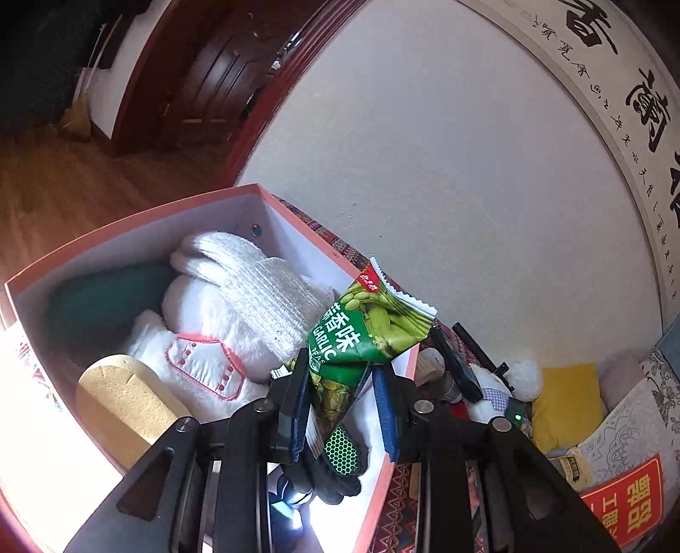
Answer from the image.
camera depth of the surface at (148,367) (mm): 129
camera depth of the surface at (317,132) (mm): 623
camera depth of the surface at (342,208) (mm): 708
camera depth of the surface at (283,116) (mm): 619
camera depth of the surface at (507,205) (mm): 580
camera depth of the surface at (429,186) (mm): 620
